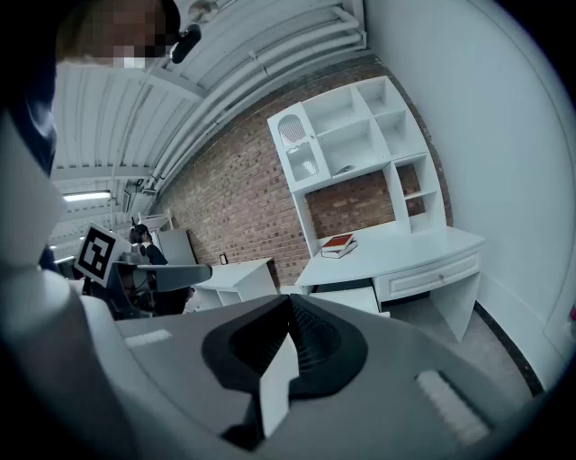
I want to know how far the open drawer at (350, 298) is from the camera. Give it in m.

0.589 m

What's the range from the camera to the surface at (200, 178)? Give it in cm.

174.8 cm

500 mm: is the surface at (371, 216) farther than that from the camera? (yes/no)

yes

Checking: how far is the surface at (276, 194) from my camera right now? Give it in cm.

134.5 cm

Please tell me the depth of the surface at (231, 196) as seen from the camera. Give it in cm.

156.5 cm

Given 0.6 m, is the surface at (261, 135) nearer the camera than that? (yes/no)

no

